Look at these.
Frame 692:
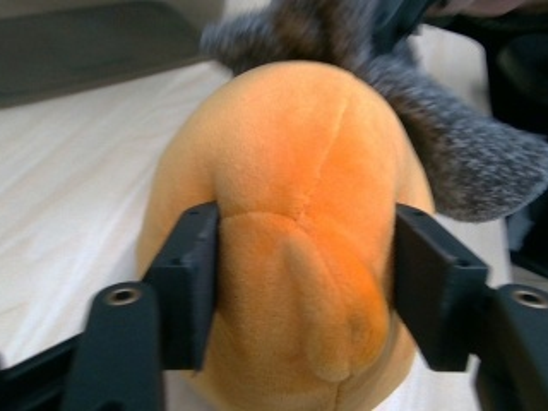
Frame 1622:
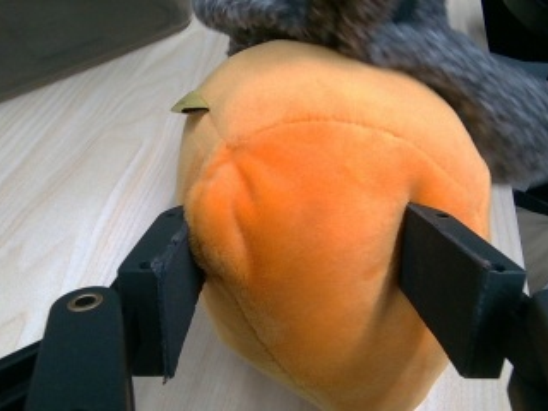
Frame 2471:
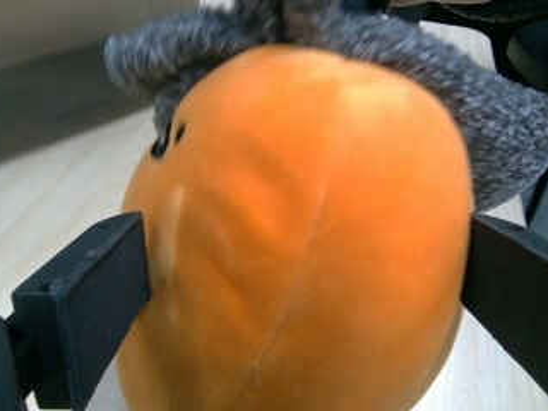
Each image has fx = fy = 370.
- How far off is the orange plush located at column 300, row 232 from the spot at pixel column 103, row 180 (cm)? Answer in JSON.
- {"estimate_cm": 19.9}
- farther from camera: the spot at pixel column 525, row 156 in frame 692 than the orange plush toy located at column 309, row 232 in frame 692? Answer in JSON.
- {"estimate": true}
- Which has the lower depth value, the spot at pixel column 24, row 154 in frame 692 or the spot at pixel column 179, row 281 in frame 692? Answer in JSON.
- {"estimate": "spot at pixel column 179, row 281 in frame 692"}
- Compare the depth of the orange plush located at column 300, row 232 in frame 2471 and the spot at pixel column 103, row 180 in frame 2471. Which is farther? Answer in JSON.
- {"estimate": "spot at pixel column 103, row 180 in frame 2471"}
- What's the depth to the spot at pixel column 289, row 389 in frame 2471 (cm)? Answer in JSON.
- {"estimate_cm": 7.4}
